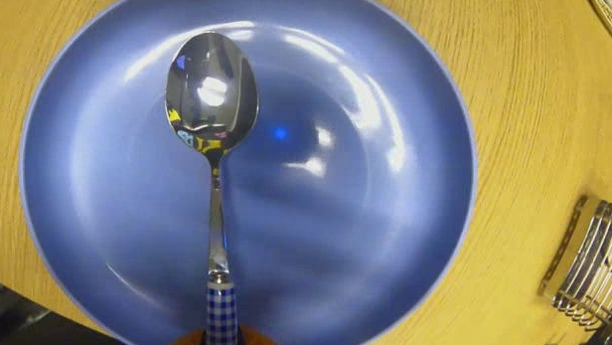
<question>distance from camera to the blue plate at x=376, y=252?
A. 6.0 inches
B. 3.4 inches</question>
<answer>A</answer>
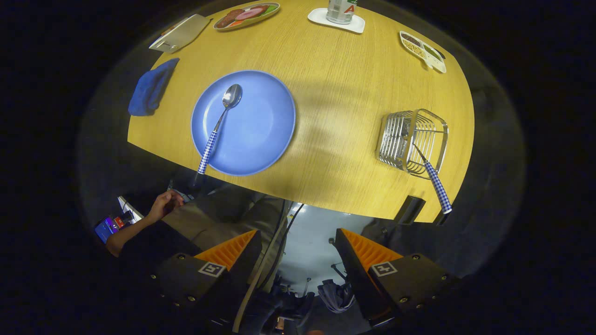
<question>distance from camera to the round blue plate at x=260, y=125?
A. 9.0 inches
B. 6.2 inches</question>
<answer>A</answer>
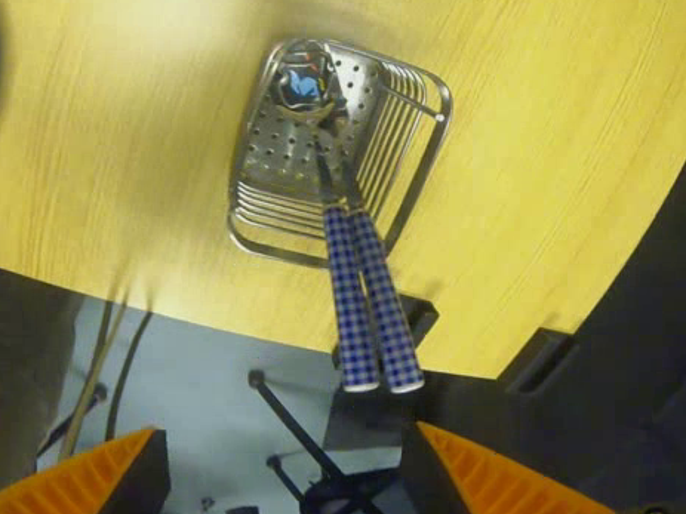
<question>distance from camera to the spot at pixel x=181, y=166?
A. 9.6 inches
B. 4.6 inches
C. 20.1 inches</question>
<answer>A</answer>
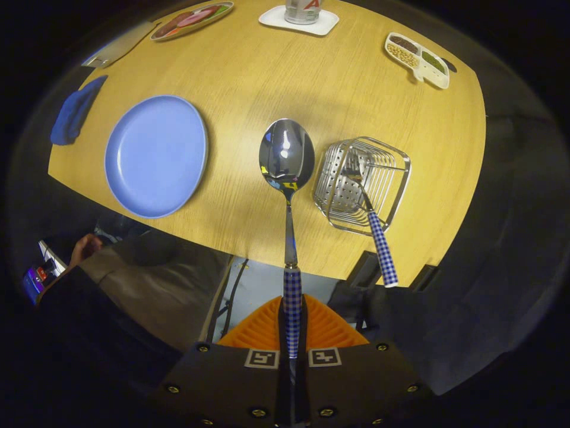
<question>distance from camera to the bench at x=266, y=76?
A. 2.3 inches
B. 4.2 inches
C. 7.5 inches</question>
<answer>C</answer>
